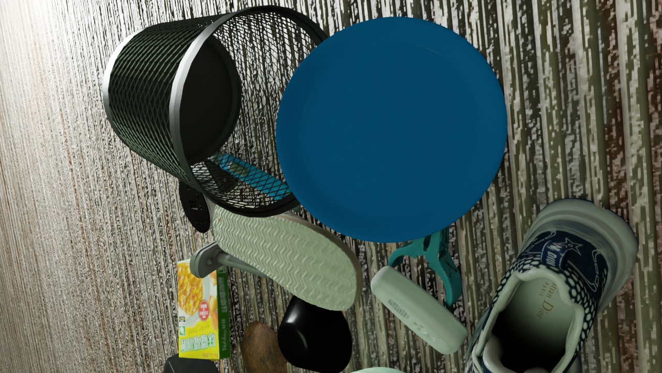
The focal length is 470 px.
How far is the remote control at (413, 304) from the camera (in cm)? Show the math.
Edges: (375, 274), (461, 345)
Actual size across the view ≈ 12.0 cm
Size in the image = √((461 − 375)² + (345 − 274)²) = 112 px
Depth = focal length × actual size ÷ size in the image = 470 × 12.0 ÷ 112 = 50.4 cm
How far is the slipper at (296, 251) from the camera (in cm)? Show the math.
Edges: (213, 210), (360, 290)
Actual size across the view ≈ 22.9 cm
Size in the image = √((360 − 213)² + (290 − 210)²) = 167 px
Depth = focal length × actual size ÷ size in the image = 470 × 22.9 ÷ 167 = 64.4 cm
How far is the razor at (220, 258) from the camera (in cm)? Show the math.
Edges: (191, 273), (263, 273)
Actual size across the view ≈ 10.9 cm
Size in the image = 263 − 191 = 72 px
Depth = focal length × actual size ÷ size in the image = 470 × 10.9 ÷ 72 = 71.2 cm
